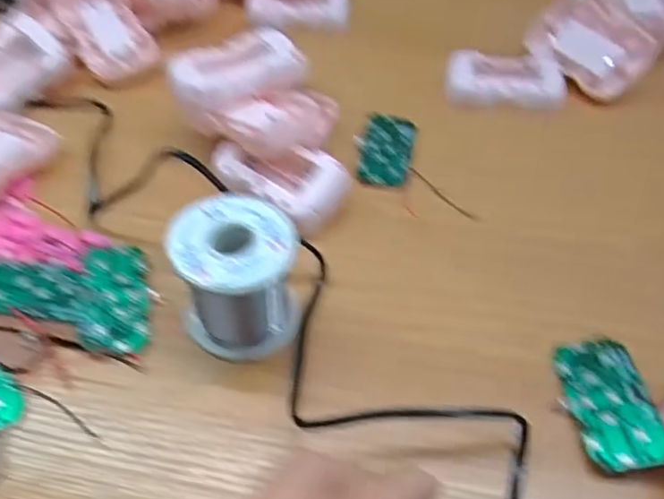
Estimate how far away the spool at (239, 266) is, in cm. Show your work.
Edges: (230, 193), (230, 361)
True span ≈ 8.9 cm
Span in the image = 361 - 193 = 168 px
Focal length ≈ 590 px
Depth = focal length · true span / span in the image = 590 · 8.9 / 168 = 31.3 cm
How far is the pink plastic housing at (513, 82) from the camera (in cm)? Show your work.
Edges: (445, 74), (566, 86)
True span ≈ 9.4 cm
Span in the image = √((566 - 445)² + (86 - 74)²) = 122 px
Depth = focal length · true span / span in the image = 590 · 9.4 / 122 = 45.5 cm
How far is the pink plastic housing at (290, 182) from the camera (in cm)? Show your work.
Edges: (220, 142), (337, 212)
True span ≈ 8.8 cm
Span in the image = √((337 - 220)² + (212 - 142)²) = 136 px
Depth = focal length · true span / span in the image = 590 · 8.8 / 136 = 38.2 cm
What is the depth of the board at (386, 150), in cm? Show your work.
Edges: (386, 114), (386, 187)
True span ≈ 5.2 cm
Span in the image = 187 - 114 = 73 px
Depth = focal length · true span / span in the image = 590 · 5.2 / 73 = 42.0 cm
